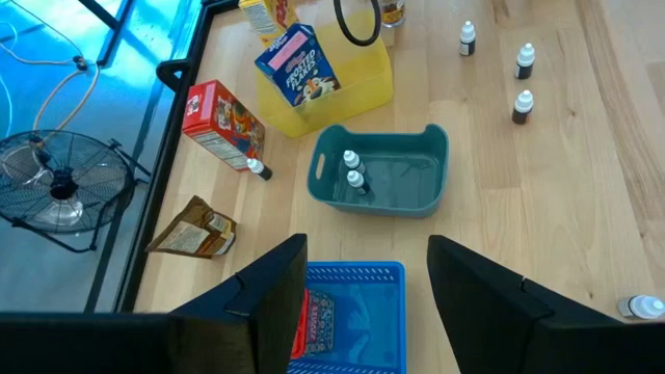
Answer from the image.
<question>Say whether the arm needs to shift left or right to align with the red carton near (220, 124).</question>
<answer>Left.</answer>
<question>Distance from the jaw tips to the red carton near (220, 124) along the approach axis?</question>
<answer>33.0 cm.</answer>
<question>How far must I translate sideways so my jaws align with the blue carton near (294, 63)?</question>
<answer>Left: 6.1 cm.</answer>
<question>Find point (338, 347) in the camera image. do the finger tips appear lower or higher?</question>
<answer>Higher.</answer>
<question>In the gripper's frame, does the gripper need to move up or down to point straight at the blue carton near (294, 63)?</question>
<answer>Up.</answer>
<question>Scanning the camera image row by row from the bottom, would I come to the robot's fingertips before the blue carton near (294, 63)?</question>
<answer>Yes.</answer>
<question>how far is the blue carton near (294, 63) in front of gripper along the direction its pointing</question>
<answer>33.7 cm.</answer>
